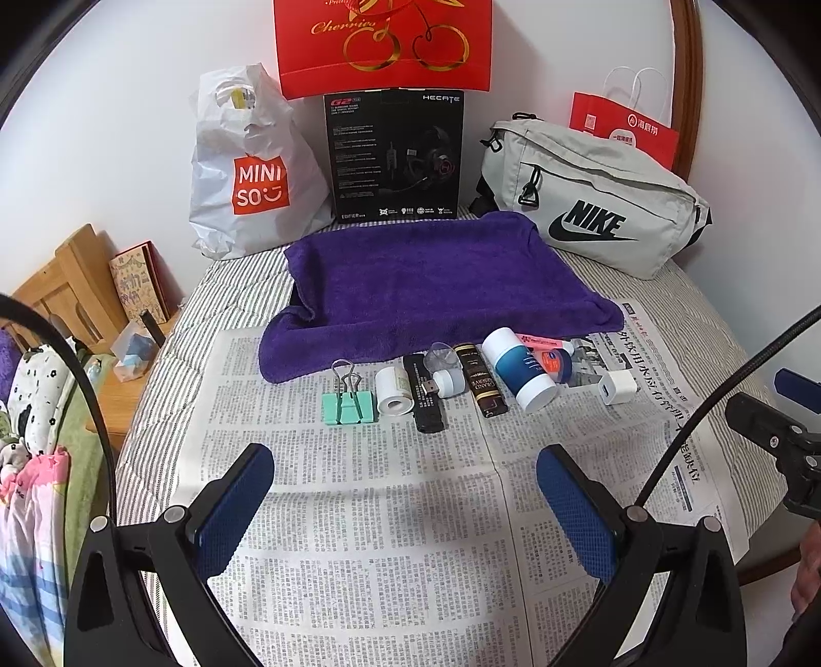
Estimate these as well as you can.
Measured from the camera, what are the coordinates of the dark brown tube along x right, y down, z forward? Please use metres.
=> (0.066, 0.025, 0.267)
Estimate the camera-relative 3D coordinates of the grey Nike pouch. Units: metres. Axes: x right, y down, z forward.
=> (0.282, -0.224, 0.366)
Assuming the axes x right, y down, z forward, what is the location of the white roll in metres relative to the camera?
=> (-0.010, 0.029, 0.247)
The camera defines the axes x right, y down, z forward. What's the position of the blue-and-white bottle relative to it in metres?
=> (0.096, 0.013, 0.248)
